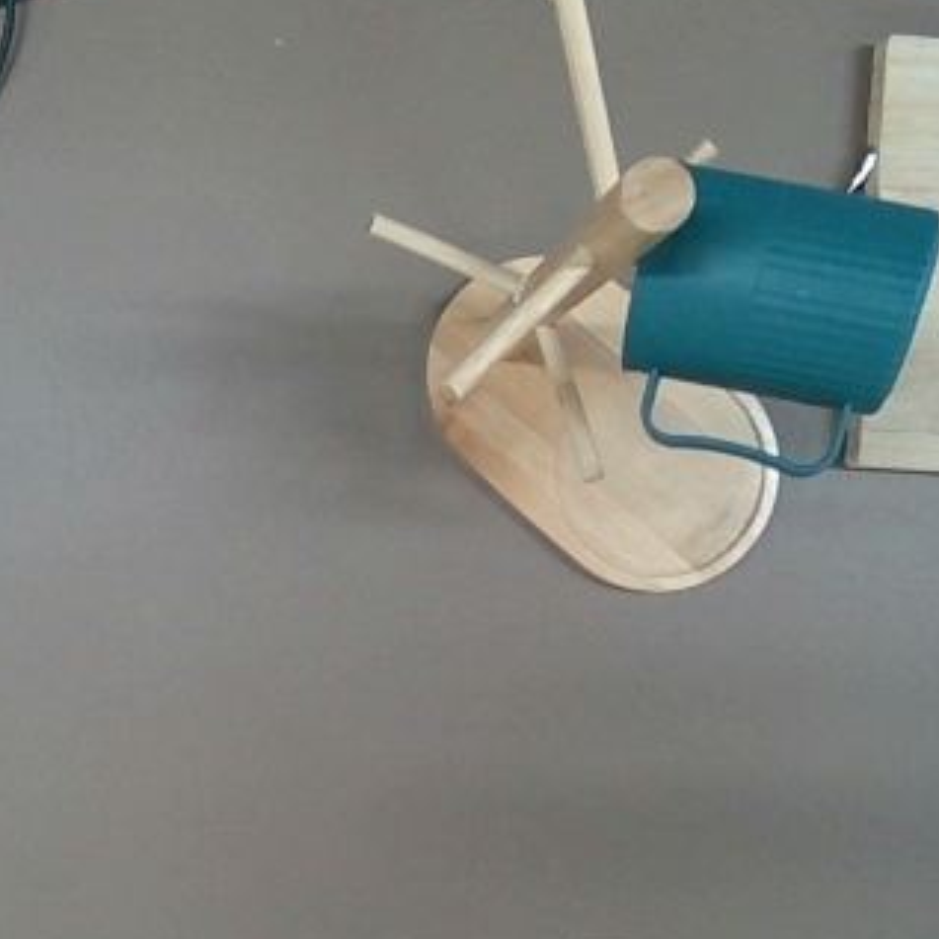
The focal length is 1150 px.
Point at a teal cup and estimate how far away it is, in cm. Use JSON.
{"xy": [789, 291], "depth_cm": 39.5}
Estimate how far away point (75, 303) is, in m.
0.649
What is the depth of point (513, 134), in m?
0.648
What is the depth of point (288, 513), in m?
0.655
